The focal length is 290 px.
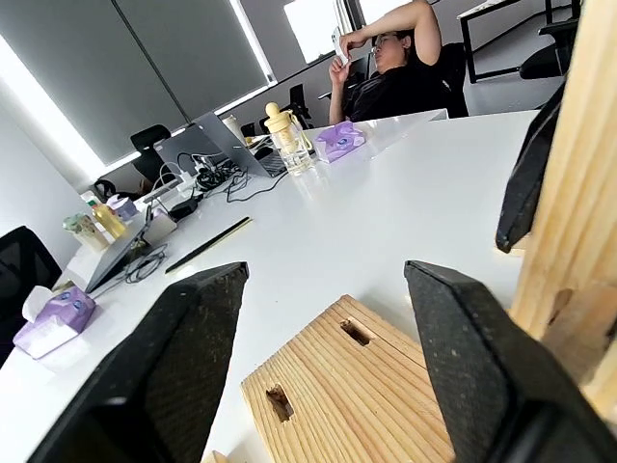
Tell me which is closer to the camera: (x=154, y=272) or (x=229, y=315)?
(x=229, y=315)

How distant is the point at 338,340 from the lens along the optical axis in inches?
10.21

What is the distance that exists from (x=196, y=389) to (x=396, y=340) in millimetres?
193

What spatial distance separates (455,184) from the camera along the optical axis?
1.397 feet

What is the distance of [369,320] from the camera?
262mm

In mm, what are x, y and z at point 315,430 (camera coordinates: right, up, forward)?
(-3, -126, 205)

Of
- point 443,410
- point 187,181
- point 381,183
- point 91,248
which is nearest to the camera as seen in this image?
point 443,410

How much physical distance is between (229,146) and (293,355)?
85.6 centimetres

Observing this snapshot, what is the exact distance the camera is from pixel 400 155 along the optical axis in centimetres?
61.1

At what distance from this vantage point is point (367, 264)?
36.5 cm

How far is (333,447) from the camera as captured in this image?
0.19m

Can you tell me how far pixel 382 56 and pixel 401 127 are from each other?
2.732 ft

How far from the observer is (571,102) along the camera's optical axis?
0.273 feet

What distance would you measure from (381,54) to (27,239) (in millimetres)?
1832

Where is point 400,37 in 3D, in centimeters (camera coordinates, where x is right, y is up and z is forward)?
(35.8, 94.3, 129.7)

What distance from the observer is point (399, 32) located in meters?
1.28

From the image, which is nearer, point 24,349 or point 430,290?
point 430,290

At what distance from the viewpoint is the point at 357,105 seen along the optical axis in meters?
1.37

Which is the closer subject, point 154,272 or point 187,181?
point 154,272

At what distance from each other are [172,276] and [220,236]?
0.13m

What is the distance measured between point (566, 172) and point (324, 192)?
0.56 m

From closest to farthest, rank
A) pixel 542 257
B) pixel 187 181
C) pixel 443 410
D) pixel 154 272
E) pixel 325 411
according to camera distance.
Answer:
pixel 443 410
pixel 542 257
pixel 325 411
pixel 154 272
pixel 187 181

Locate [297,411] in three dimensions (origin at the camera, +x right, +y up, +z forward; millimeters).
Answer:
(-17, -122, 222)
